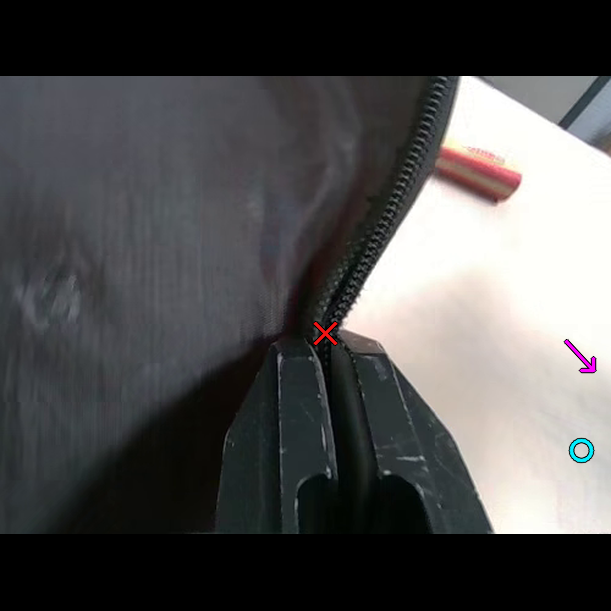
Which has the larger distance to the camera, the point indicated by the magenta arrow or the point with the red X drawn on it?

point indicated by the magenta arrow

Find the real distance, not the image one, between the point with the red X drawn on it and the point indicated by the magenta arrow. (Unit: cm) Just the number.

26.4

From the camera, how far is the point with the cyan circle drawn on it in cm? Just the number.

24.5

